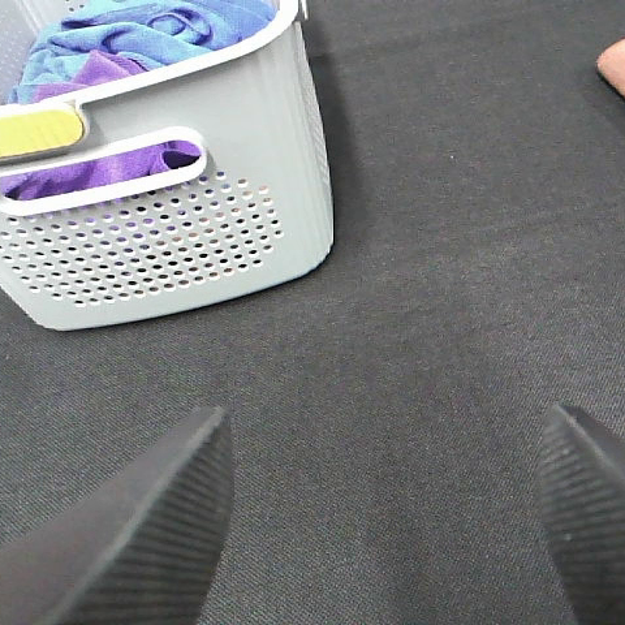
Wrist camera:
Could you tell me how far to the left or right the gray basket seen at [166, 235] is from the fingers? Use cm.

left 13.2 centimeters

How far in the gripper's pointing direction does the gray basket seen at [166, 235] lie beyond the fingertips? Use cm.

28.6 centimeters

